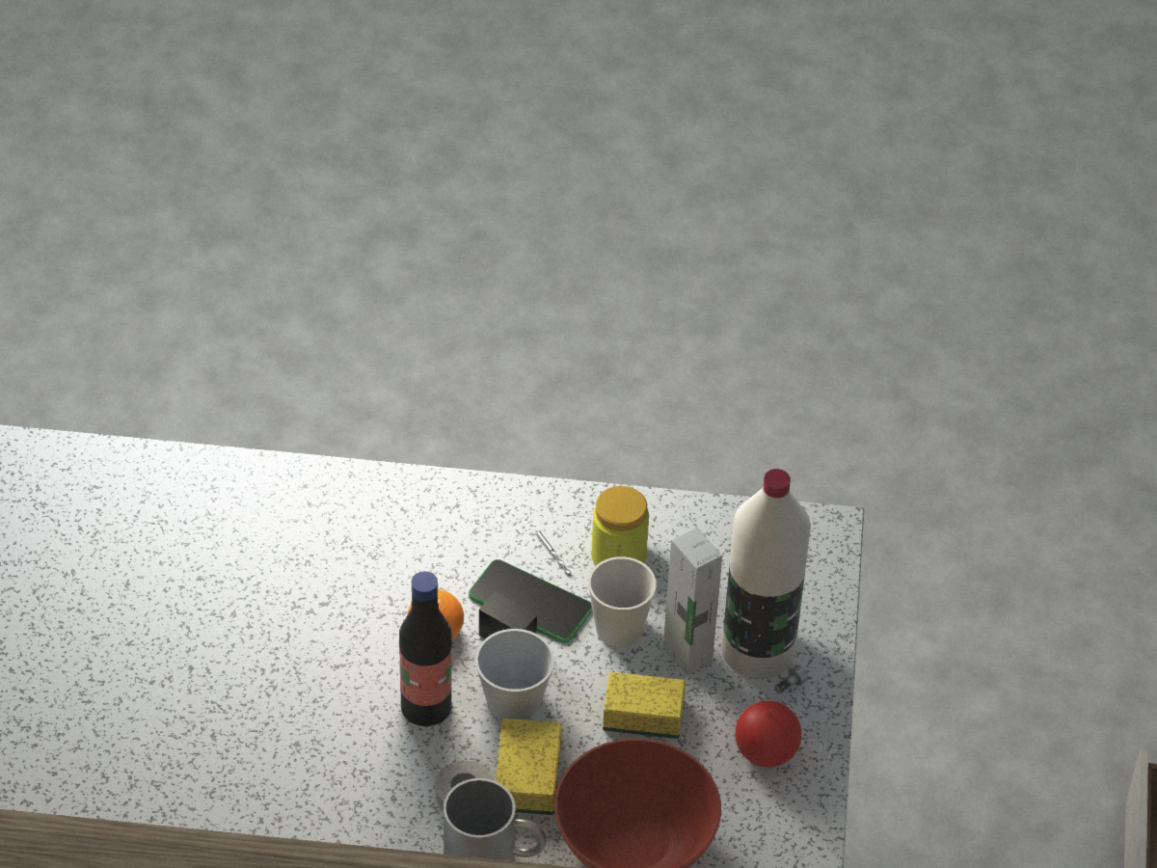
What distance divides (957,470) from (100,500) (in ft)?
4.844

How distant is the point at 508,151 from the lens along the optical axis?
17.433ft

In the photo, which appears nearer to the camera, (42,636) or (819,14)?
(42,636)

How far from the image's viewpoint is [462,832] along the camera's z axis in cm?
353.8

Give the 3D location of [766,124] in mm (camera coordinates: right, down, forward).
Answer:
(315, -517, 5374)

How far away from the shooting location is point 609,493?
152.13 inches

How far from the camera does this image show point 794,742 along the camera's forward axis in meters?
3.687

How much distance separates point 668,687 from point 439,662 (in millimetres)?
279

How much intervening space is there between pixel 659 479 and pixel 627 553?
3.213 ft

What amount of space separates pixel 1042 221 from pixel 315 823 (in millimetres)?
2060

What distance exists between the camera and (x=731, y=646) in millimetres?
3793

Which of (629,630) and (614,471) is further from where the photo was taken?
(614,471)

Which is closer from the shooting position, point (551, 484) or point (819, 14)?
point (551, 484)

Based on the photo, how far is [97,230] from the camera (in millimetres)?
5167

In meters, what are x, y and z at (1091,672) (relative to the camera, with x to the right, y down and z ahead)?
(0.739, 0.343, 4.622)

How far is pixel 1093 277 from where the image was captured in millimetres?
5155

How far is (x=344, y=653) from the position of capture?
3818 mm
